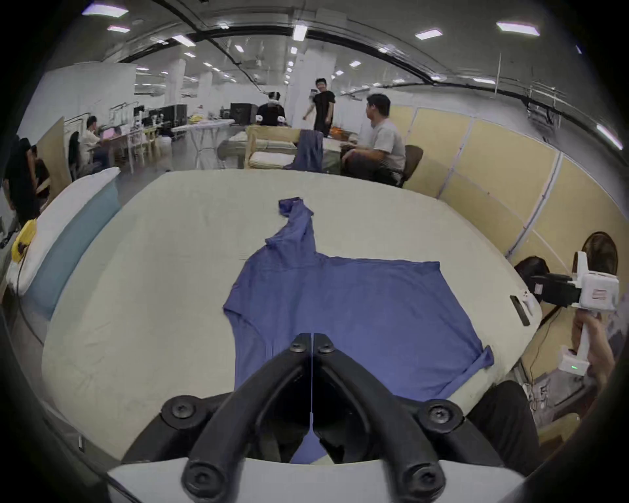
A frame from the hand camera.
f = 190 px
Work out how far point (173, 260) is from the camera's viewpoint. Tell me briefly.
That's 36.9 centimetres.

Who's farther from the camera here, point (434, 229) or point (275, 174)? Tell me briefly.
point (275, 174)

Could you estimate how far point (336, 241) is from the camera? Tell me briefly.
Estimated at 53.6 centimetres.

